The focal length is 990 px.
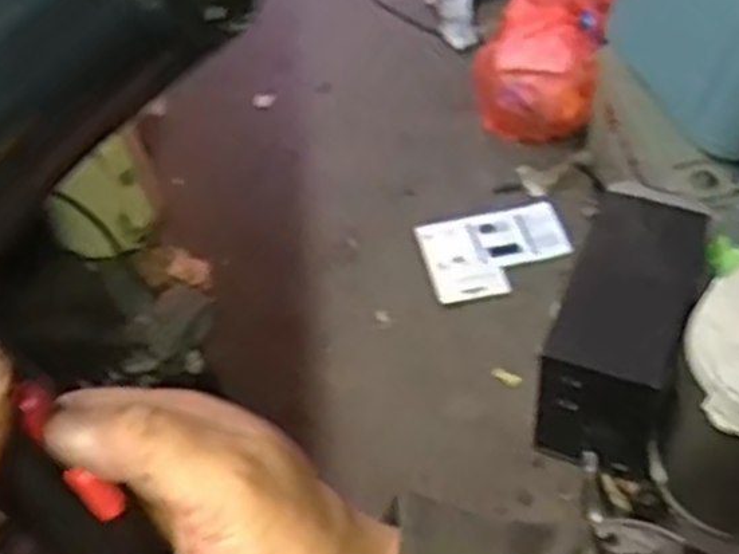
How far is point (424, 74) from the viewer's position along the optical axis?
5.600 ft

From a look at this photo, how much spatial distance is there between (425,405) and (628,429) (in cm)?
29.8

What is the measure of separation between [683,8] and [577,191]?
376 mm

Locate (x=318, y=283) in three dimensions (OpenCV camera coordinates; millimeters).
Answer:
(-75, 11, 1498)

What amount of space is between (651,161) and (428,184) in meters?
0.389

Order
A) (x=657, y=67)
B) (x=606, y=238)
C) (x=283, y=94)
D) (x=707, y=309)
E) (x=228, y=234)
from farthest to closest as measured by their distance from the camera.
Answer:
1. (x=283, y=94)
2. (x=228, y=234)
3. (x=657, y=67)
4. (x=606, y=238)
5. (x=707, y=309)

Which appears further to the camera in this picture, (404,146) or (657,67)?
(404,146)

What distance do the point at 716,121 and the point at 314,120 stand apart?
678 millimetres

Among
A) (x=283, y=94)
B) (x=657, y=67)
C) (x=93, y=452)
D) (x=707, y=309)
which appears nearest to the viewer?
(x=93, y=452)

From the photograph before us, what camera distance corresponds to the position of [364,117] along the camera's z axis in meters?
1.692

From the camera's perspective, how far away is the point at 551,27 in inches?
60.57

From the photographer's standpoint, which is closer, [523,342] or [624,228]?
[624,228]

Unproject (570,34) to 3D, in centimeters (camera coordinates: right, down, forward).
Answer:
(31.2, -37.4, 153.0)

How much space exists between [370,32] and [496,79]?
34.2 cm

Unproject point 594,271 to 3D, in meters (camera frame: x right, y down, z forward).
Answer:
(0.271, -0.006, 1.177)

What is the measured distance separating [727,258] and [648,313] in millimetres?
145

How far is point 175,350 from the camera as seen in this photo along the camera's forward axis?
4.611 ft

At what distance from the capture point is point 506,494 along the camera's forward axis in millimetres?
1243

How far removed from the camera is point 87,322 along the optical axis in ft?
4.527

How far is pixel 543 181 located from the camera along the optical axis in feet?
5.255

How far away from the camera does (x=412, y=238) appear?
1.542m

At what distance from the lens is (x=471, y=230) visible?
154.4 centimetres

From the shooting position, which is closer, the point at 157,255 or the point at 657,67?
the point at 657,67
